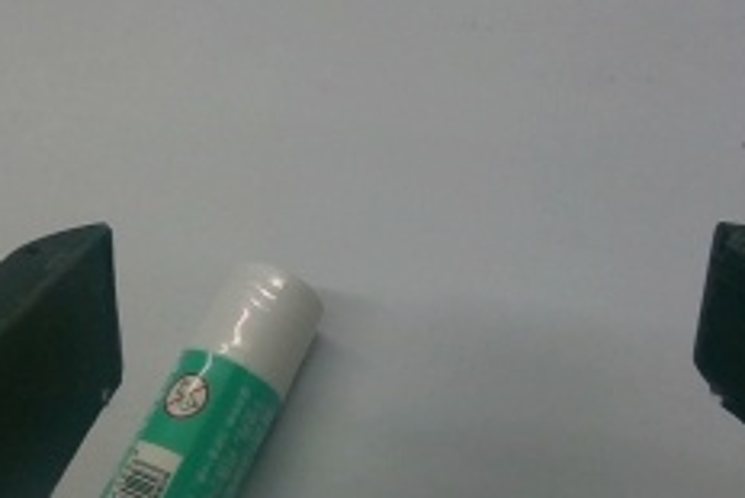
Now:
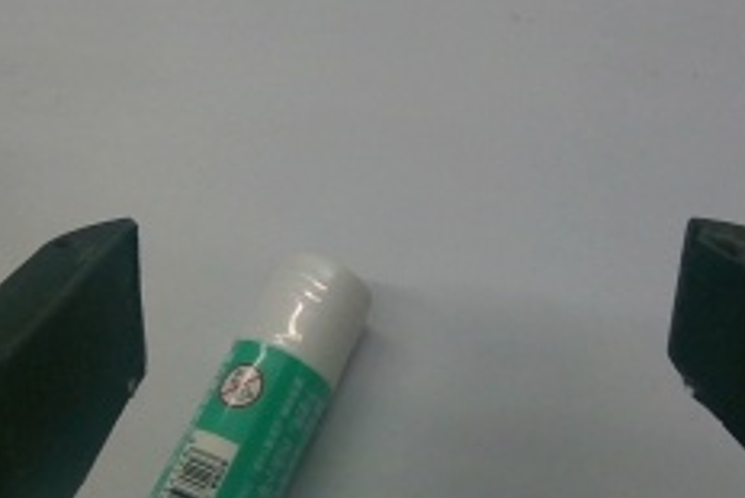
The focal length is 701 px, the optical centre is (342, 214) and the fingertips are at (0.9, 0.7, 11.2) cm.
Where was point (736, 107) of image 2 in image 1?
[698, 112]
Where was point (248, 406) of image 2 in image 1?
[193, 416]
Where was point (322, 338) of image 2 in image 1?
[269, 347]
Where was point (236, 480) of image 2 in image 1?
[178, 492]
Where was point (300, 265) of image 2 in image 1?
[249, 273]
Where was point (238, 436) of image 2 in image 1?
[181, 447]
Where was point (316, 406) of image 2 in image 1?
[264, 416]
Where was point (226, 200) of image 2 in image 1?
[182, 210]
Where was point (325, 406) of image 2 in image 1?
[275, 415]
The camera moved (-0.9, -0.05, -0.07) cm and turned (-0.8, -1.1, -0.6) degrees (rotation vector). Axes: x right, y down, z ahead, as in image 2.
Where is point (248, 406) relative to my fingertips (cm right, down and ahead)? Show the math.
Match in image 1: (193, 416)
Lens distortion: small
With the camera's turn undone = (193, 416) rotated by (0.8, 1.1, 0.6) degrees = (206, 403)
Disparity in x = 206 - 248 = -42 px
Pixels from centre = 206 - 342 = -136 px
Depth = (focal length * move right - pixels from centre * move ahead) / disparity = (701 * (-0.9) - (-136) * (-0.07)) / (-42) = (-630.9 - 9.52) / (-42) = -640.42 / (-42) = 15.2 cm
Right of the camera = (x - centre x) * depth / focal length = (248 - 342) * 15.2 / 701 = -2.0 cm
Down from the camera = (y - centre y) * depth / focal length = (406 - 214) * 15.2 / 701 = 4.2 cm
From the fingertips = (right, down, depth) - fingertips = (-2.0, 4.2, 15.2) - (0.9, 0.7, 11.2) = (-2.9, 3.5, 4.0) cm
Would the fingertips close on that exact spot? no
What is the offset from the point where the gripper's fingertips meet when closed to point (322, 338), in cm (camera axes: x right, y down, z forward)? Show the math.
Match in image 1: (269, 347)
Lens distortion: small
With the camera's turn undone = (269, 347) rotated by (0.8, 1.1, 0.6) degrees = (281, 336)
Disparity in x = 281 - 322 = -41 px
Pixels from centre = 281 - 342 = -61 px
Depth = (focal length * move right - pixels from centre * move ahead) / disparity = (701 * (-0.9) - (-61) * (-0.07)) / (-41) = (-630.9 - 4.27) / (-41) = -635.17 / (-41) = 15.5 cm
Right of the camera = (x - centre x) * depth / focal length = (322 - 342) * 15.5 / 701 = -0.4 cm
Down from the camera = (y - centre y) * depth / focal length = (338 - 214) * 15.5 / 701 = 2.7 cm
From the fingertips = (right, down, depth) - fingertips = (-0.4, 2.7, 15.5) - (0.9, 0.7, 11.2) = (-1.3, 2.0, 4.3) cm
Would the fingertips close on that exact spot? no
